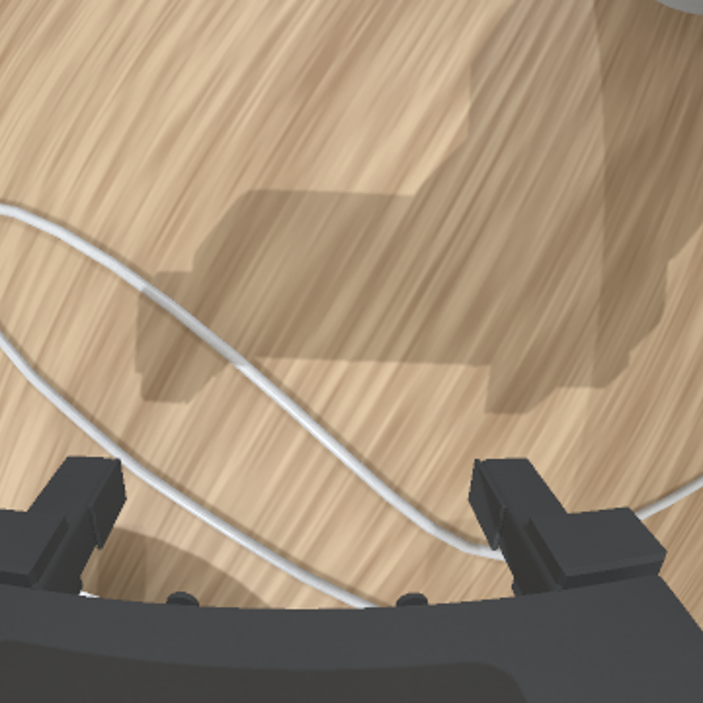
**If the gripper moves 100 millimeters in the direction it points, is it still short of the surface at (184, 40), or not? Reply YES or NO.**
NO

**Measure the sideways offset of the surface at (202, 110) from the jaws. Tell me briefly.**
Maybe 28 millimeters to the left.

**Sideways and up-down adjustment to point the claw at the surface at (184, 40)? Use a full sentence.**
Move the gripper 35 millimeters to the left and 115 millimeters up.

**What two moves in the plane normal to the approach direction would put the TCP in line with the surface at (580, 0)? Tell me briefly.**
Shift it 95 millimeters to the right and 137 millimeters up.

